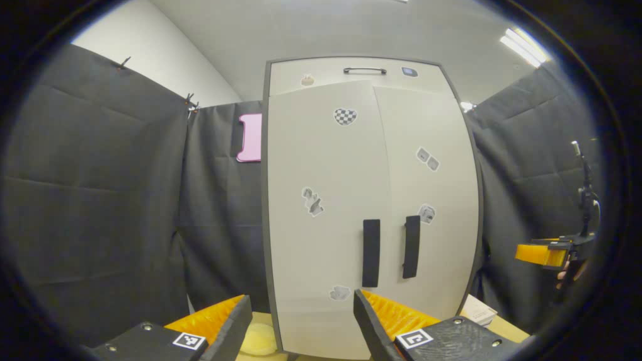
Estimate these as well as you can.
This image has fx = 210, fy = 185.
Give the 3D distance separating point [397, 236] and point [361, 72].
488 millimeters
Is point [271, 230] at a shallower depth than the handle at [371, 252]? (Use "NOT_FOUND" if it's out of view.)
no
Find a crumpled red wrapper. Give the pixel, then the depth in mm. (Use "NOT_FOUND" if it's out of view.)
NOT_FOUND
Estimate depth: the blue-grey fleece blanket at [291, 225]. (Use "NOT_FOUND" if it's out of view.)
NOT_FOUND
